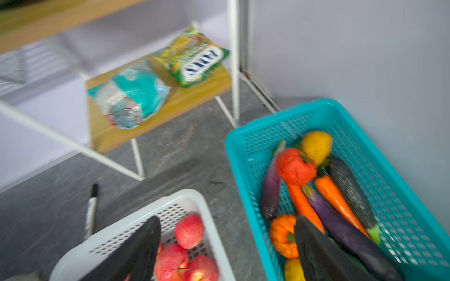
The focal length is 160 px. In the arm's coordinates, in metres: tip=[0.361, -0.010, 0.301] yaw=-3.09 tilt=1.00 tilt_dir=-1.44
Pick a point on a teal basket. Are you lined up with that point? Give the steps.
Teal basket: pixel (414, 238)
Where the gripper would land if it went straight down: (242, 231)
Gap right in the image ≈ 0.283 m
Gap up in the image ≈ -0.016 m
Image right, in the arm's axes = (cos(yaw), sin(yaw)) = (cos(-3.09), sin(-3.09)) = (-0.999, -0.052)
Image up, in the arm's axes = (-sin(yaw), cos(yaw)) = (0.052, -0.999)
Move = gap right · image right + gap up · image up = 0.283 · (-0.999, -0.052) + (-0.016) · (0.052, -0.999) = (-0.284, 0.001) m
Goal = tip + move = (0.361, -0.010) + (-0.284, 0.001) = (0.077, -0.009) m
Distance to move = √((-0.284)² + 0.001²) = 0.284 m
Lined up (within 0.02 m)? 0.284 ≥ 0.02, so no
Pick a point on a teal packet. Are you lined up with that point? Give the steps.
Teal packet: pixel (129, 98)
Where the gripper would land if it went straight down: (242, 231)
Gap right in the image ≈ -0.182 m
Gap up in the image ≈ 0.192 m
Image right, in the arm's axes = (cos(yaw), sin(yaw)) = (cos(-3.09), sin(-3.09)) = (-0.999, -0.052)
Image up, in the arm's axes = (-sin(yaw), cos(yaw)) = (0.052, -0.999)
Move = gap right · image right + gap up · image up = -0.182 · (-0.999, -0.052) + 0.192 · (0.052, -0.999) = (0.192, -0.182) m
Goal = tip + move = (0.361, -0.010) + (0.192, -0.182) = (0.553, -0.192) m
Distance to move = √(0.192² + (-0.182)²) = 0.265 m
Lined up (within 0.02 m)? 0.265 ≥ 0.02, so no
